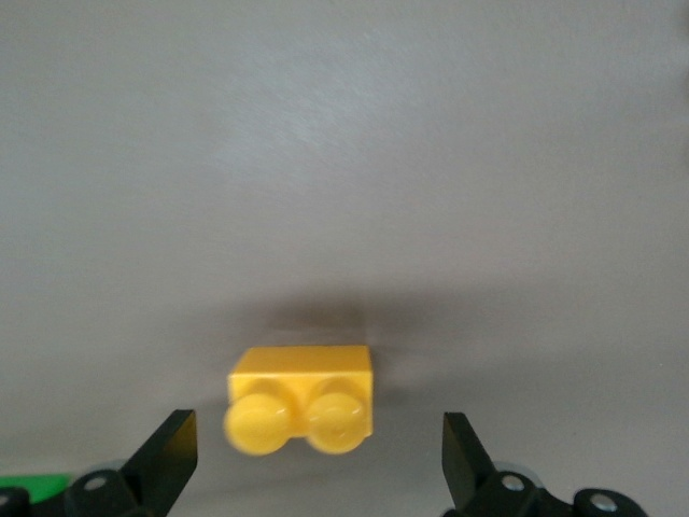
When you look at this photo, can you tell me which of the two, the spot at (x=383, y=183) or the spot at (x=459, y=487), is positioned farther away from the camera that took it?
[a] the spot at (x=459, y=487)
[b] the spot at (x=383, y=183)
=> b
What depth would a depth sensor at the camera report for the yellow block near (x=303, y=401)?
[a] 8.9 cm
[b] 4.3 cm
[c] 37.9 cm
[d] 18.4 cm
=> d
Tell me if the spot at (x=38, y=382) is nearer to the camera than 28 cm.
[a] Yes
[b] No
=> a
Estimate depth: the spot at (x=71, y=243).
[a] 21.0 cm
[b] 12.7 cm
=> a
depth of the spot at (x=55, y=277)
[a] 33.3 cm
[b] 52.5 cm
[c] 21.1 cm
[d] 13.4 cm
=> c
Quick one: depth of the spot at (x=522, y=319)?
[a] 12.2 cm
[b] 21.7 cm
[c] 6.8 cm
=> b
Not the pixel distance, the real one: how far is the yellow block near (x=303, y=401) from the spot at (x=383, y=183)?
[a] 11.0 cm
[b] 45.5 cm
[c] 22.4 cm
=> a
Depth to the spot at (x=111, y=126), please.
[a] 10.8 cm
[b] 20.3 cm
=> b
